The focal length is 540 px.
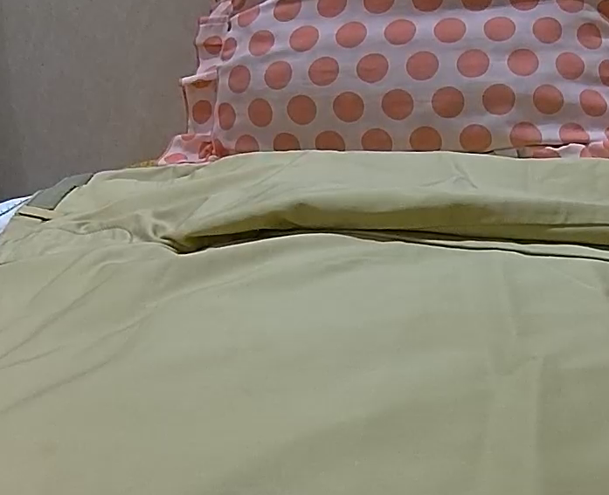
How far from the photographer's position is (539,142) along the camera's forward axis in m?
0.429

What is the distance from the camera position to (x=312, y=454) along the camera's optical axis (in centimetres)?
12.8

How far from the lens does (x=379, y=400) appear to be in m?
0.145

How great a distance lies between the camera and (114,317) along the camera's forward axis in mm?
224

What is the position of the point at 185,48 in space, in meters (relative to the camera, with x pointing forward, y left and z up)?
(0.643, 0.159, 0.256)

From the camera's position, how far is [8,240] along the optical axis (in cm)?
37.1

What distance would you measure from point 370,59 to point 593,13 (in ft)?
0.701

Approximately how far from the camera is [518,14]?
1.414 feet

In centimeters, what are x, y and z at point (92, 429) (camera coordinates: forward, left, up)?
(15.1, 6.8, -5.1)

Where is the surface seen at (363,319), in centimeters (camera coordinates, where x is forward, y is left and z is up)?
(18.9, -2.1, -2.6)

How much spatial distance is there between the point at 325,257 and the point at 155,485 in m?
0.141

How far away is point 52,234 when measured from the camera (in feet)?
1.143

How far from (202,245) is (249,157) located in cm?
19.3

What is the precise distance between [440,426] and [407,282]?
0.289 feet

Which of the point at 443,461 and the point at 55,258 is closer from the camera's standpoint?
the point at 443,461

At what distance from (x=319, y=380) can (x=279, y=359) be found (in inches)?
0.75

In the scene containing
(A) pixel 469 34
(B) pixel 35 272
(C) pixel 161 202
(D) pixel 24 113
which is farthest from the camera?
(D) pixel 24 113

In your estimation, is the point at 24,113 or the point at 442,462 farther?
the point at 24,113

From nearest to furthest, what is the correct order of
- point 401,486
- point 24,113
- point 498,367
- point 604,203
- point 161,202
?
1. point 401,486
2. point 498,367
3. point 604,203
4. point 161,202
5. point 24,113

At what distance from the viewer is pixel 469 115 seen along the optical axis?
44.4cm

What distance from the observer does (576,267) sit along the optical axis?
20.9 cm

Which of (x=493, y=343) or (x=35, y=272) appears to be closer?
(x=493, y=343)

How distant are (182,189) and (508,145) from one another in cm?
27.1
